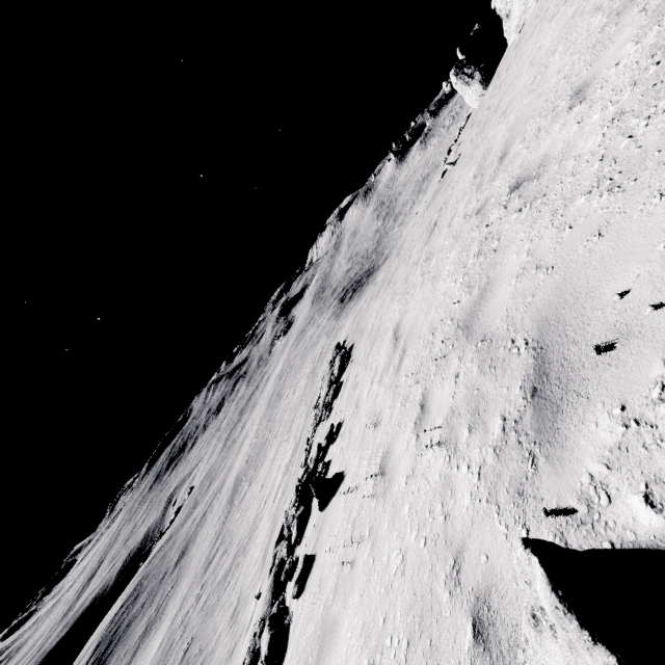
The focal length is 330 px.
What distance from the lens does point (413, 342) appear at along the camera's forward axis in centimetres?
591

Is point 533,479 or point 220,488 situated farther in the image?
point 220,488

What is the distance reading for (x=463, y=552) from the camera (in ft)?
7.24

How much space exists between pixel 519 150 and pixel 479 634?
616cm

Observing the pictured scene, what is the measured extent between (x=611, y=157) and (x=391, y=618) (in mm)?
4079

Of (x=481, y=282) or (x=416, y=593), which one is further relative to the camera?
(x=481, y=282)

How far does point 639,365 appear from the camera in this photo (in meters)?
1.57

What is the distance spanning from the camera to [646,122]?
2.37m

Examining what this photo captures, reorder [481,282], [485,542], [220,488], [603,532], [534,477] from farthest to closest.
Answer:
[220,488], [481,282], [485,542], [534,477], [603,532]

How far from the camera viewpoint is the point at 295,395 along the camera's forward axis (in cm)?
3575

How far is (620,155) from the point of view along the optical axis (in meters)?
2.48

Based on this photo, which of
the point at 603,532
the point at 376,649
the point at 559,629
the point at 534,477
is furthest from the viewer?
the point at 376,649

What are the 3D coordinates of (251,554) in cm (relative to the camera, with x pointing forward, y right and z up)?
(2173, -526, -1450)

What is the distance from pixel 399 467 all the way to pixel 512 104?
8701 millimetres

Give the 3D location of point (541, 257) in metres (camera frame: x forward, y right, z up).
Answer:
(2.85, 1.80, 0.65)

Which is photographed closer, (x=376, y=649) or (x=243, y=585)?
(x=376, y=649)

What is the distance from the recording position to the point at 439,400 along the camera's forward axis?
368 cm

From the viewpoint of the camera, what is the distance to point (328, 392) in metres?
15.4

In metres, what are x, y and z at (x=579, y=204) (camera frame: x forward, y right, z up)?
(2.70, 2.00, 1.04)

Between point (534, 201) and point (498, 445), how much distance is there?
2.77 meters

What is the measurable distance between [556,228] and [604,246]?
81 cm

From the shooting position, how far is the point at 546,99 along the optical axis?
5.28 m

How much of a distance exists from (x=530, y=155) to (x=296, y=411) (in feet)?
95.4
